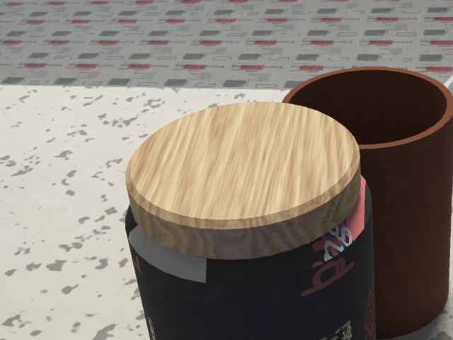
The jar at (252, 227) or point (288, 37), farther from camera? point (288, 37)
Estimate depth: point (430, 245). approximately 33.2 centimetres
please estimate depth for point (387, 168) approximately 30.5 centimetres
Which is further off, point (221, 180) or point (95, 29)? point (95, 29)
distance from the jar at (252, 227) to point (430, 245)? approximately 12.1 centimetres
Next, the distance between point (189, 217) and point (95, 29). approximately 257.6 centimetres
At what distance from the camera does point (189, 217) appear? approximately 24.3 centimetres
